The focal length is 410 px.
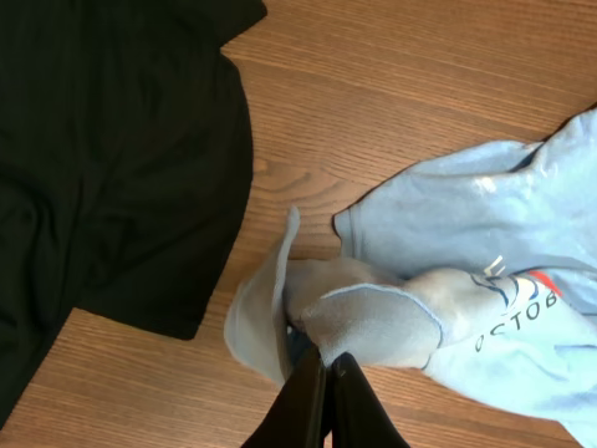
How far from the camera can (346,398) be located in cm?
6.8

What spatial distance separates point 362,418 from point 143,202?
0.34 metres

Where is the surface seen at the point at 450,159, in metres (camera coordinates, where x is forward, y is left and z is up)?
(0.371, -0.144, 0.061)

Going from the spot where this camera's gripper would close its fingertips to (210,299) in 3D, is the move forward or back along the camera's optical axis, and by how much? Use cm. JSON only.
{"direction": "forward", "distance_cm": 27.4}

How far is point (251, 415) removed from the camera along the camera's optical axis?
0.37 meters

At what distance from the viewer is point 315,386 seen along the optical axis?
0.07m

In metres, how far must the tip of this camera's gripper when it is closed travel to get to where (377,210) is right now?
0.29

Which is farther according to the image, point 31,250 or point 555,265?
point 555,265

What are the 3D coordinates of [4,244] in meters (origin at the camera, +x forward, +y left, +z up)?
(0.352, 0.241, -0.017)

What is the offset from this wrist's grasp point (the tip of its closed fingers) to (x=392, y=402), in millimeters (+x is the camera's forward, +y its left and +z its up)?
(272, -80, -131)

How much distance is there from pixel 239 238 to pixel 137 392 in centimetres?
16.2

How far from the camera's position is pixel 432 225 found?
366 millimetres

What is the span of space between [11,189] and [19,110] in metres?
0.07

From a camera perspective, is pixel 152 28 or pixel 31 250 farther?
pixel 152 28

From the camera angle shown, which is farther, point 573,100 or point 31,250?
point 573,100

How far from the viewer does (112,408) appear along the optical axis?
36.7cm

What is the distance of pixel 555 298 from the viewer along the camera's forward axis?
0.34m

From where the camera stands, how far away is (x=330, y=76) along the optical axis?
375 millimetres

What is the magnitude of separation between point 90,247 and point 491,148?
1.207 feet

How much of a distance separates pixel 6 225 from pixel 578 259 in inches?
20.08

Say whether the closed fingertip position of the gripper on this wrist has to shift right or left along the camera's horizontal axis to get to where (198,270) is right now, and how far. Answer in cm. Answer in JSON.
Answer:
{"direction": "left", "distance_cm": 9.4}

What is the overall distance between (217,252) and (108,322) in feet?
0.37

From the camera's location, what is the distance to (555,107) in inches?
14.75

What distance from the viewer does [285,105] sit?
374mm

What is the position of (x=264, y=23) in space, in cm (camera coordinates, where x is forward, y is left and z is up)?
(37.6, 3.1, 18.5)
